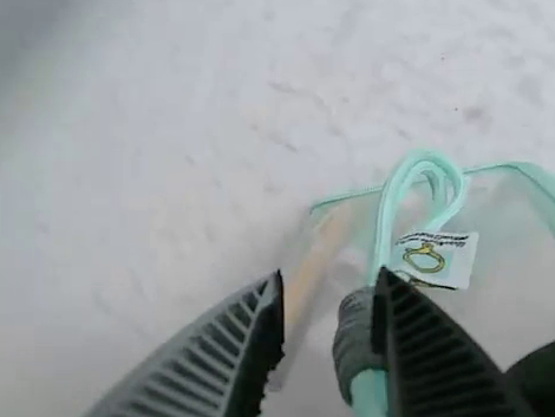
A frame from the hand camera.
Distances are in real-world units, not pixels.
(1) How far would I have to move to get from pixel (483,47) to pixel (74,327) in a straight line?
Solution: They're about 0.31 m apart.
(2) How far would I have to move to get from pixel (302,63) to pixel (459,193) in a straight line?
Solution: They're about 0.13 m apart.
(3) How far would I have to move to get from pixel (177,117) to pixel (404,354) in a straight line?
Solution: They're about 0.28 m apart.
